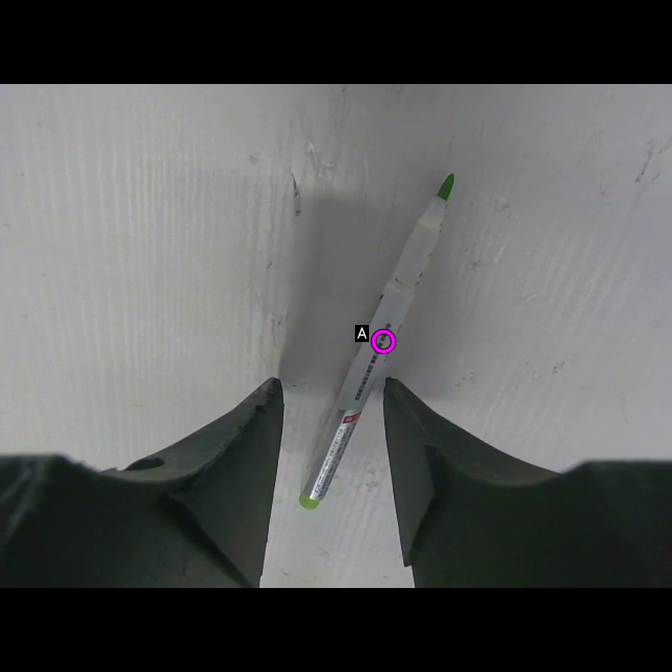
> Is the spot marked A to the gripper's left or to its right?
Right, I think.
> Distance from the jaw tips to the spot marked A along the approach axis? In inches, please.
0.4 inches in the pointing direction.
